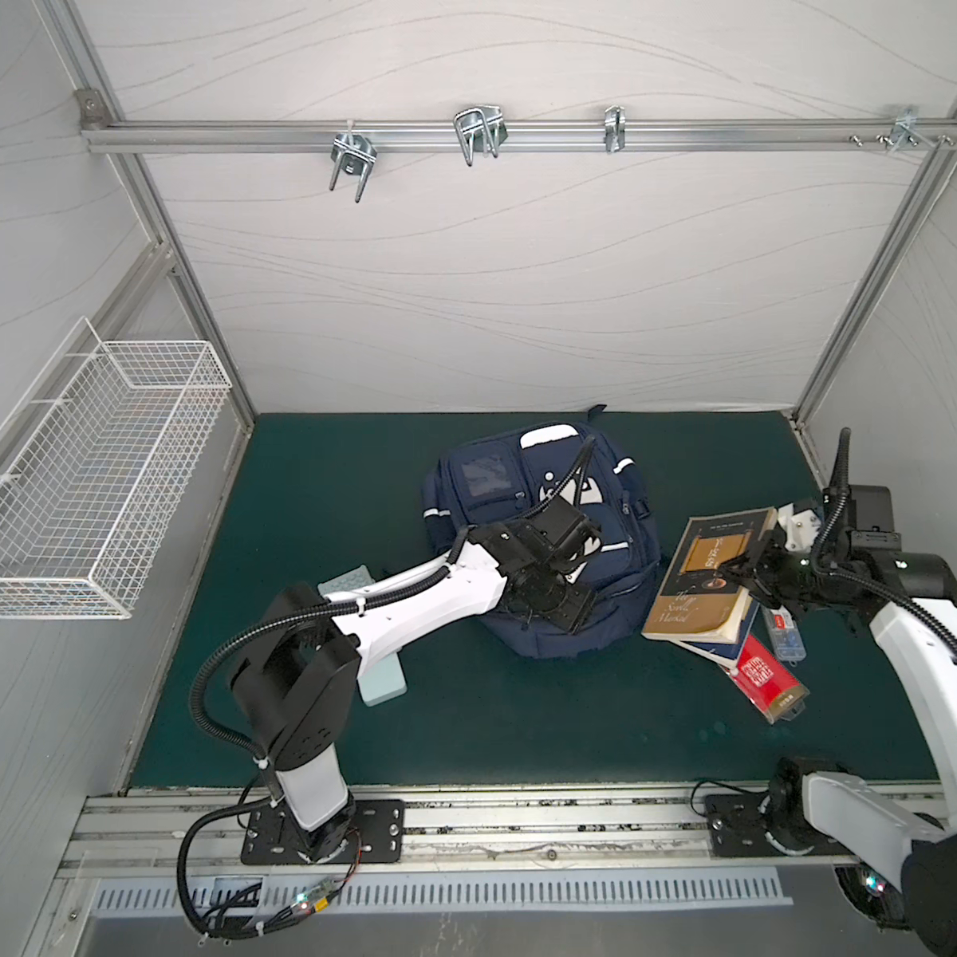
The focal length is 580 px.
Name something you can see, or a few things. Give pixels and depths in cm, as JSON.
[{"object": "red box", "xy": [774, 690], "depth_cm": 86.1}]
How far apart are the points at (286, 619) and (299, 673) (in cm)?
7.1
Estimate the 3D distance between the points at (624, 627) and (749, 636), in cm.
20.0
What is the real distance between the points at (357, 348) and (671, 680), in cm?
81.6
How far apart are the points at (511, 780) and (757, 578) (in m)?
0.426
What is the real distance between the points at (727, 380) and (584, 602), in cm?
69.5
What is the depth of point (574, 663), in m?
0.895
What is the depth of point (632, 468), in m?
1.091
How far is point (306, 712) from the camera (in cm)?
44.4
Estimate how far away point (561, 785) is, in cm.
79.6
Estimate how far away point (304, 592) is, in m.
0.481
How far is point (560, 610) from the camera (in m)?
0.746
